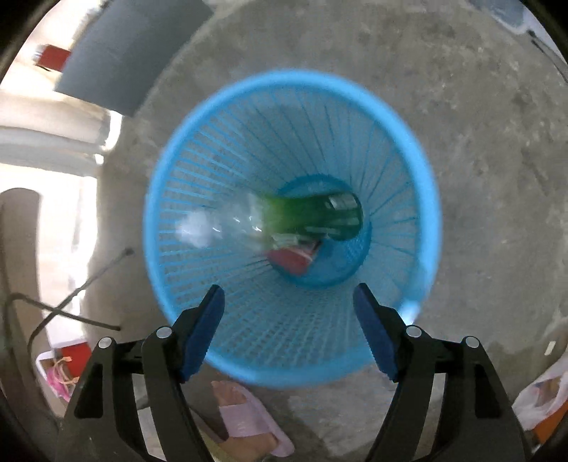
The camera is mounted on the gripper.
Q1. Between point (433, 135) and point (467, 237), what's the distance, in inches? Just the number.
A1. 6.8

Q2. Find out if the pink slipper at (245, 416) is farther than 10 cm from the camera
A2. Yep.

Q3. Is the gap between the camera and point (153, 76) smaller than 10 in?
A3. Nope.

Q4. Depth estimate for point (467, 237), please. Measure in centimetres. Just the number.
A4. 25.7

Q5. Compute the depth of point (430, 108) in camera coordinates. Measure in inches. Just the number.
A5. 10.8

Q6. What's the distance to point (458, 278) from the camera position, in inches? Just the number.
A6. 10.3

